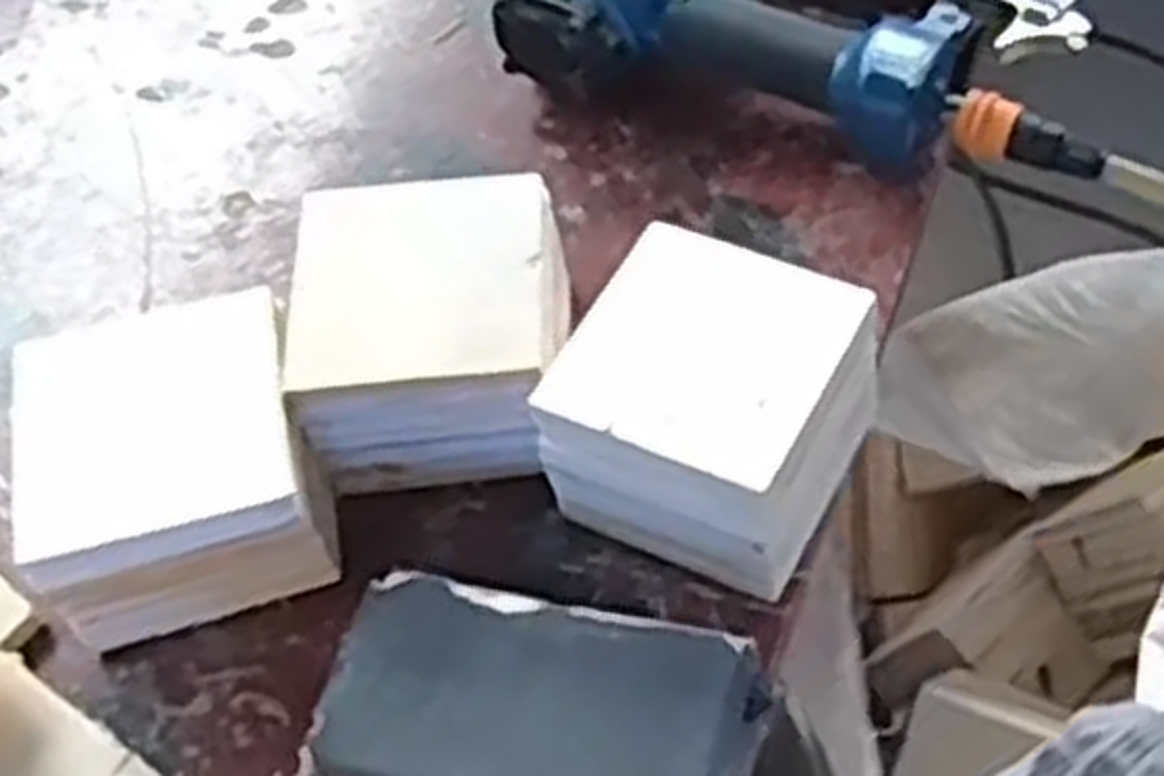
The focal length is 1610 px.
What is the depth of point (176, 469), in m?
0.544
